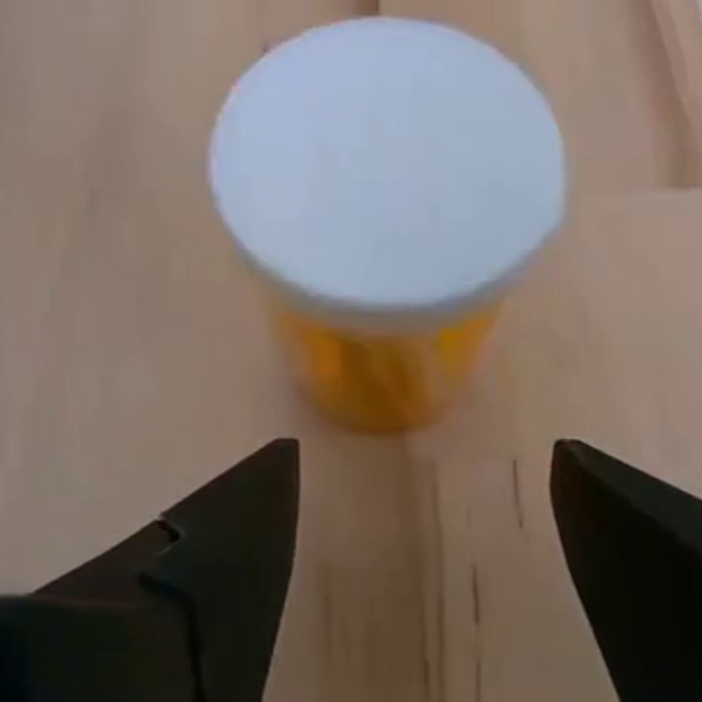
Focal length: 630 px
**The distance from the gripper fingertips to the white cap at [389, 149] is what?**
Distance from the claw tips to the white cap at [389, 149] is estimated at 5.4 cm.

